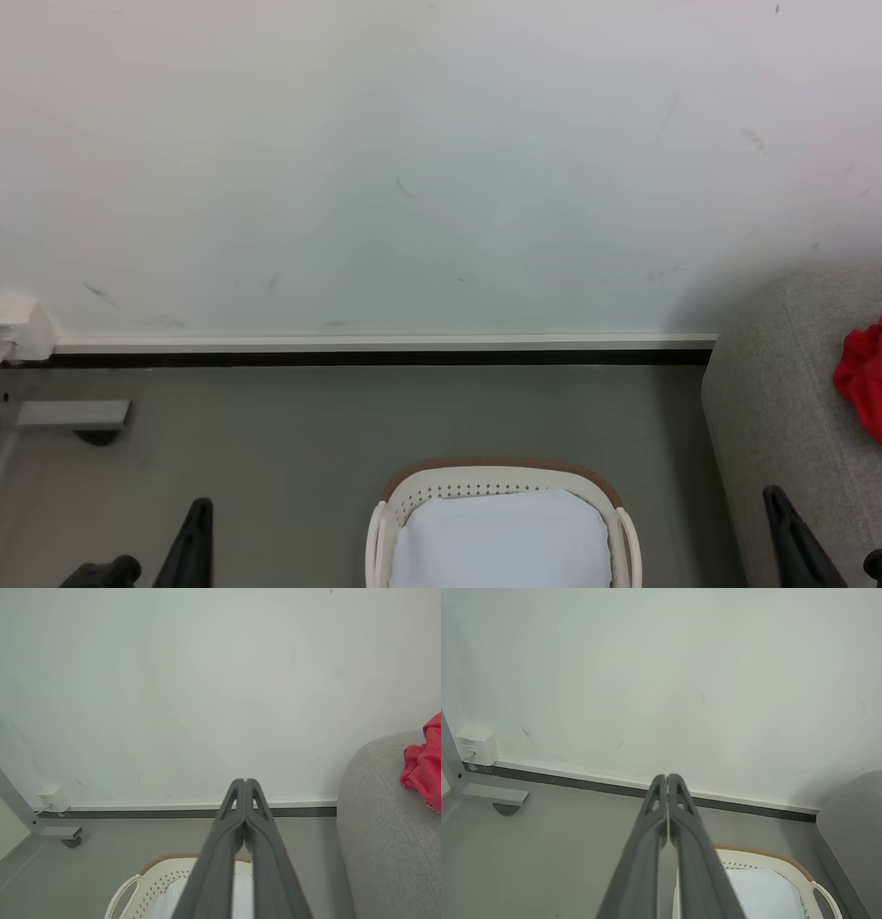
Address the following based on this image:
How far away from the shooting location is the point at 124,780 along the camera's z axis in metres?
0.82

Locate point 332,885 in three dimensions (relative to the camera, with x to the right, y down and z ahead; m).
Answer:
(0.266, 0.315, 0.481)

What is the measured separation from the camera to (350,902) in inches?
17.19

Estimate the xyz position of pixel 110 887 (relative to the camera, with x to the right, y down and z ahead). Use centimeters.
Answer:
(-31.3, 38.3, 63.9)

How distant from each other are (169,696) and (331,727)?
0.43 m

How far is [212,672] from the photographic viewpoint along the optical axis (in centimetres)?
56.4

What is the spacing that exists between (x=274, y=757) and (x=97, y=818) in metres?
0.77

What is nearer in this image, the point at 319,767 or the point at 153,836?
the point at 319,767

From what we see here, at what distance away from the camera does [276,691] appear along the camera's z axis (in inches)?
21.37

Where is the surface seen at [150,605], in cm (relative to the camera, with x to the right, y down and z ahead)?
(-15.2, -32.6, 53.2)

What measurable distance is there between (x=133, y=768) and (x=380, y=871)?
0.73 metres

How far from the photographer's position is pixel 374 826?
282 mm

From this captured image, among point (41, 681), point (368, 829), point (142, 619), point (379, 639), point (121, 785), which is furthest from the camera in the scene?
point (121, 785)

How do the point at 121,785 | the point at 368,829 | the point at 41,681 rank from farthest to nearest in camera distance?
1. the point at 121,785
2. the point at 41,681
3. the point at 368,829

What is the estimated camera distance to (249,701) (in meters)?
0.57

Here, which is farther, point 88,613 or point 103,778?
point 103,778

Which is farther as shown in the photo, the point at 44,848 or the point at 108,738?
the point at 44,848

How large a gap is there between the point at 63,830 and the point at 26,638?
1.953 feet

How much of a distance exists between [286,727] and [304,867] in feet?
1.22

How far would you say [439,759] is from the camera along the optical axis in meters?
0.21

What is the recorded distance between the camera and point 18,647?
0.67 m

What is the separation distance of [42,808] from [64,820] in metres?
0.11

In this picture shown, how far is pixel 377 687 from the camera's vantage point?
0.48m
